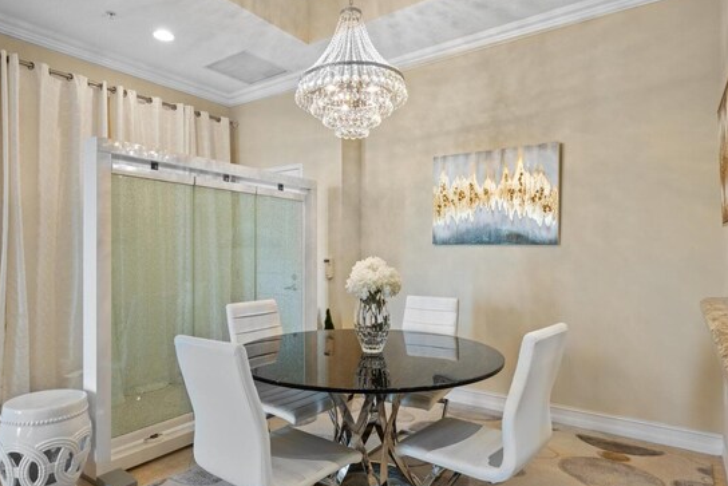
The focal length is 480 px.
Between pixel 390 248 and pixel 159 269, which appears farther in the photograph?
pixel 390 248

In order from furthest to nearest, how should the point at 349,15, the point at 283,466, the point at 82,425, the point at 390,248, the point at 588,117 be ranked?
1. the point at 390,248
2. the point at 588,117
3. the point at 349,15
4. the point at 82,425
5. the point at 283,466

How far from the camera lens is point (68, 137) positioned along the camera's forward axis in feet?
12.2

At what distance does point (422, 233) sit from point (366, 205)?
2.15 ft

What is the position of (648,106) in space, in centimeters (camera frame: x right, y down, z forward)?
(185, -89, 321)

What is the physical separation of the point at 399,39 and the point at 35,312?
3.50 meters

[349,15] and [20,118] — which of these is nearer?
[349,15]

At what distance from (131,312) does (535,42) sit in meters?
3.38

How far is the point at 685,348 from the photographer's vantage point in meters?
3.07

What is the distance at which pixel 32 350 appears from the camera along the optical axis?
11.2ft

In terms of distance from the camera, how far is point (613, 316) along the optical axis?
3303 mm

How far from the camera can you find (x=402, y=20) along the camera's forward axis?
3.58 metres

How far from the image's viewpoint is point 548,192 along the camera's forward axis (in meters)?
3.54

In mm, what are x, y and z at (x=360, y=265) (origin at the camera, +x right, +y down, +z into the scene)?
(-18, 114, 2358)

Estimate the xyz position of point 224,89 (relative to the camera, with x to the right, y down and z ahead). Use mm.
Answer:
(-1460, -1601, 4958)

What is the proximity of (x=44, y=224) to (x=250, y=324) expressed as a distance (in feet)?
6.17

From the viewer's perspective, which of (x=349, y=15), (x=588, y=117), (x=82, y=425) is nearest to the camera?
(x=82, y=425)

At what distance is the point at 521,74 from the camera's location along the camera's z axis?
3.69 m

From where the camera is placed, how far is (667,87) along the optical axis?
316cm

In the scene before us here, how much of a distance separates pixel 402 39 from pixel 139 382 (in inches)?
125

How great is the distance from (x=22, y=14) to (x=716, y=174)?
476 centimetres

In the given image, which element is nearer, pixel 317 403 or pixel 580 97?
pixel 317 403

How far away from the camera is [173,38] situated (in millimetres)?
3771
